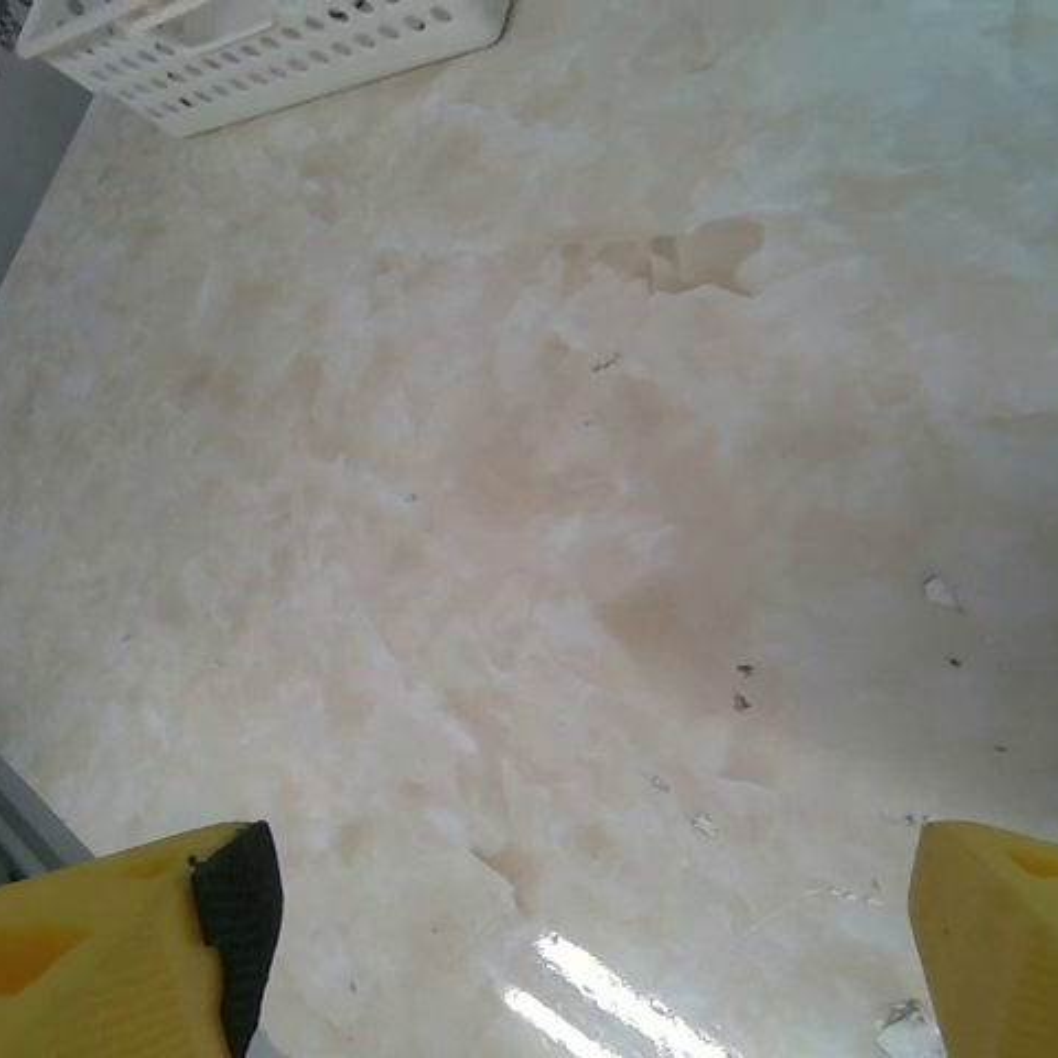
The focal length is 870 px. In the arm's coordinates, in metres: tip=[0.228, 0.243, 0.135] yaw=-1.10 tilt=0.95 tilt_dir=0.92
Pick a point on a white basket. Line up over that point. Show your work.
White basket: pixel (195, 65)
Where the gripper would land: (885, 868)
Offset right in the image ≈ -0.259 m
Offset up in the image ≈ 0.356 m
Image right, in the arm's axes = (cos(yaw), sin(yaw)) = (cos(-1.10), sin(-1.10)) = (0.454, -0.891)
Image up, in the arm's axes = (-sin(yaw), cos(yaw)) = (0.891, 0.454)
Move = offset right * image right + offset up * image up = -0.259 * (0.454, -0.891) + 0.356 * (0.891, 0.454) = (0.200, 0.392) m
New position = tip + move = (0.228, 0.243) + (0.200, 0.392) = (0.428, 0.635) m
Distance to move = sqrt(0.200^2 + 0.392^2) = 0.440 m
Lined up already (within 0.02 m)? 0.440 >= 0.02, so no
